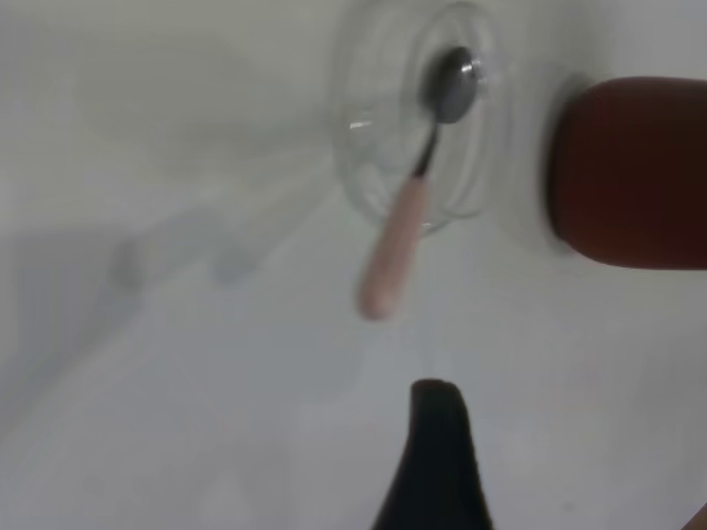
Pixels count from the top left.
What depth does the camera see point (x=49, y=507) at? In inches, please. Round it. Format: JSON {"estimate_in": 7}
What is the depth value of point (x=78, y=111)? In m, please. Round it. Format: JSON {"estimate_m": 0.18}
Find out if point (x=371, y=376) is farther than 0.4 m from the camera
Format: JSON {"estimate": false}
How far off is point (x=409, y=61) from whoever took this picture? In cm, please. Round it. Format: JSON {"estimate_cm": 28}
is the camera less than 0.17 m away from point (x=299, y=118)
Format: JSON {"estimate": false}
